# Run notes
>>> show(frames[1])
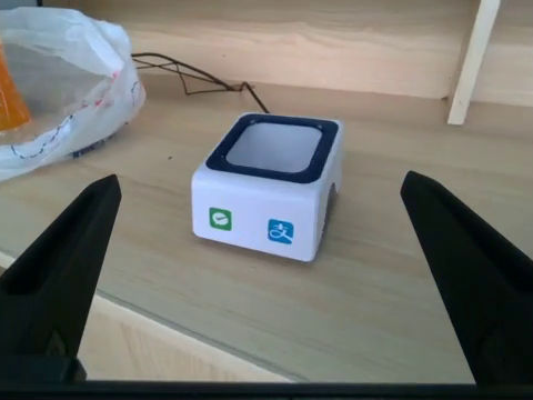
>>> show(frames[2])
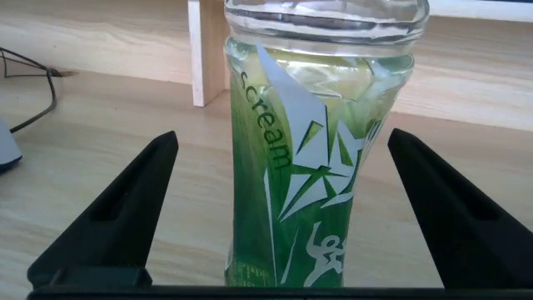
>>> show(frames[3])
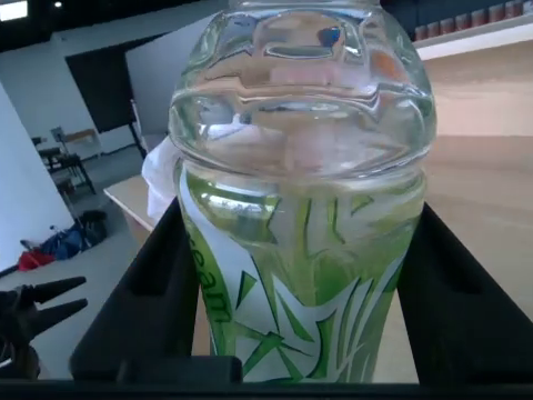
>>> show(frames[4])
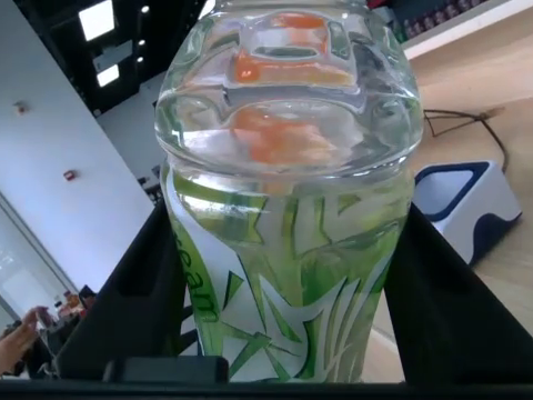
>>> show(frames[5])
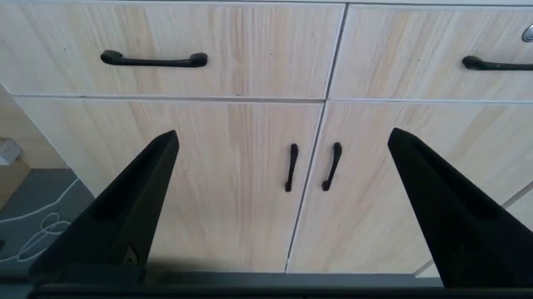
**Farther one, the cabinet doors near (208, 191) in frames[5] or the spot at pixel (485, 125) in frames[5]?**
The cabinet doors near (208, 191) in frames[5] is the farther one.

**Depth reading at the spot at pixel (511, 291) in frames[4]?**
The spot at pixel (511, 291) in frames[4] sits about 12 inches away.

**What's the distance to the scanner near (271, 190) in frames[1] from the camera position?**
That's 10 inches.

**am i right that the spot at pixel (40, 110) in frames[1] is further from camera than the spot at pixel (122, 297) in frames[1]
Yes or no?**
Yes

